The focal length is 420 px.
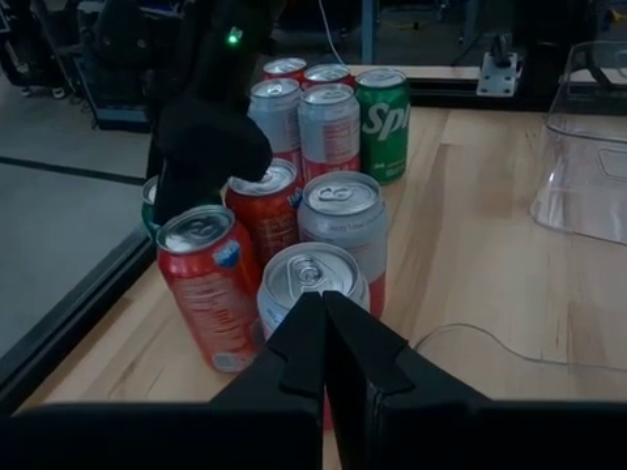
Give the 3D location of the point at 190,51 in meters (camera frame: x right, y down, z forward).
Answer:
(-0.076, -0.113, 0.255)

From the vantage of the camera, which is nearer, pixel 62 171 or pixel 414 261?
pixel 414 261

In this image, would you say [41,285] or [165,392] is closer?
[165,392]

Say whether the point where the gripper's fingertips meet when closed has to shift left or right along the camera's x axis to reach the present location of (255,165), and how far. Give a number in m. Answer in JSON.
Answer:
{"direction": "left", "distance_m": 0.034}

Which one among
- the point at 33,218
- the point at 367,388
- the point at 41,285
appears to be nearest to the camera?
the point at 367,388

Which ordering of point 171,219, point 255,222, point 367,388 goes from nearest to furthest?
point 367,388 → point 171,219 → point 255,222

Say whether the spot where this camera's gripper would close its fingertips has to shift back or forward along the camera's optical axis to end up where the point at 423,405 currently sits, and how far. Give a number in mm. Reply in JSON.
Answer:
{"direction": "back", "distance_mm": 54}

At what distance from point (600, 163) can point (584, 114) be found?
0.193 meters

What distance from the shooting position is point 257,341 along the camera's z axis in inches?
12.24

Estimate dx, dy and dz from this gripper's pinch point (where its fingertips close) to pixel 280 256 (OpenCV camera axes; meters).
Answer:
(-0.021, -0.007, 0.145)

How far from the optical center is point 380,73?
1.570ft

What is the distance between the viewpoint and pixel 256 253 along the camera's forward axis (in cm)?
32.6

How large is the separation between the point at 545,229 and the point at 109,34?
42.0 centimetres

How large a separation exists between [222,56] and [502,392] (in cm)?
29.5

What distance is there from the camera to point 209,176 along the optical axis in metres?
0.277

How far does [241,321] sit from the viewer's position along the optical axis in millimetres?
292

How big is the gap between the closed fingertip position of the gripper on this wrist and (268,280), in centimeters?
13.4

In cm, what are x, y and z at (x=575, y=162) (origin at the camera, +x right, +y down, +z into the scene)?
(30.8, -8.6, 52.5)

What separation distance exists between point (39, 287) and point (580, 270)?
1.906m

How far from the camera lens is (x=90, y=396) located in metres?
0.323

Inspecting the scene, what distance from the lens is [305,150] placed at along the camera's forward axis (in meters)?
0.467

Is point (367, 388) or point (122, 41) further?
point (122, 41)

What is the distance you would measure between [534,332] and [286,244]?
0.682 ft

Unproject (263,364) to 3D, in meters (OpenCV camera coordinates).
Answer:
(-0.008, 0.021, 0.067)

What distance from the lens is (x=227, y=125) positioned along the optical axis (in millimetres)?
227

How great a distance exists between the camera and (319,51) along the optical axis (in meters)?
3.218

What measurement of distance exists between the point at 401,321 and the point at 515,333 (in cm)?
8.7
